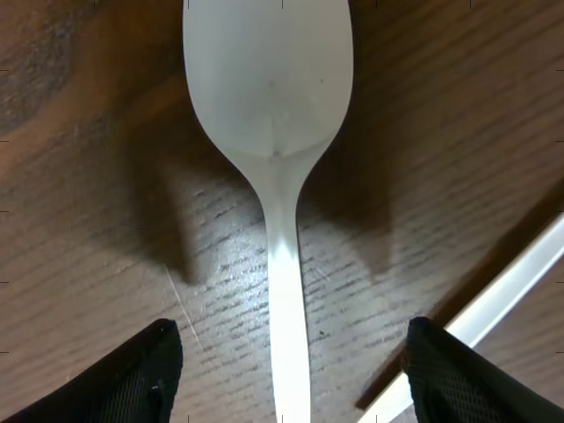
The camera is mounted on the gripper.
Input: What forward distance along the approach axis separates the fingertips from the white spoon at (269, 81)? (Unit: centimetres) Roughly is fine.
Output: About 2 cm.
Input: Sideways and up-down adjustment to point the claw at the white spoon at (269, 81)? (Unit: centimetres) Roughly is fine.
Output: Left: 0 cm; up: 6 cm.
